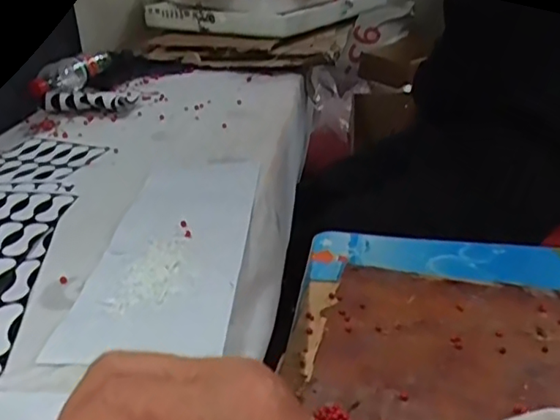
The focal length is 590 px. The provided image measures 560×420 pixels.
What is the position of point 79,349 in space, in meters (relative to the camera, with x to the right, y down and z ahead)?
(-0.159, 0.111, 0.466)

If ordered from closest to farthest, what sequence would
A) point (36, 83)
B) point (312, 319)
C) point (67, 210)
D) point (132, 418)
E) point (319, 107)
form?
1. point (132, 418)
2. point (67, 210)
3. point (312, 319)
4. point (36, 83)
5. point (319, 107)

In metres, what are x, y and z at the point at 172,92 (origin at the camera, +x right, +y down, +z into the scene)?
(-0.206, -0.224, 1.121)

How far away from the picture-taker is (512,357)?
2.435 feet

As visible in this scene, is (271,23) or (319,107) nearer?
(271,23)

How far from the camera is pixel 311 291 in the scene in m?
0.872

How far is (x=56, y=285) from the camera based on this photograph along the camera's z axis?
0.557 m

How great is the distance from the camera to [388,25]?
2.304 m

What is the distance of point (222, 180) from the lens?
2.481 ft

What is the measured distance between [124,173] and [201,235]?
0.223 meters

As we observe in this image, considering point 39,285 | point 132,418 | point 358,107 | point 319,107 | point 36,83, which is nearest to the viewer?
point 132,418

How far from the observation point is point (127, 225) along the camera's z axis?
2.160 feet

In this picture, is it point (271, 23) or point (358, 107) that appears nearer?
point (271, 23)

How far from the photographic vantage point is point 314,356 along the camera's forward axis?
73.8cm

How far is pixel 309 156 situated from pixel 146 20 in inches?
22.73

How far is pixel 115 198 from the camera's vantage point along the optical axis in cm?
72.9

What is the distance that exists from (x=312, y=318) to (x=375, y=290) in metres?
0.112

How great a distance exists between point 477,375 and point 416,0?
1.786 metres

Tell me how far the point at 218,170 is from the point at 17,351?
0.379 m

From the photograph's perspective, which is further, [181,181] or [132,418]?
[181,181]

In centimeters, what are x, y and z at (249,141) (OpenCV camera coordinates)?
(-4.3, -9.9, 84.8)

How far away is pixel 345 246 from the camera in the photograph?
973 mm

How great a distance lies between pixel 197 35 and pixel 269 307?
0.984m
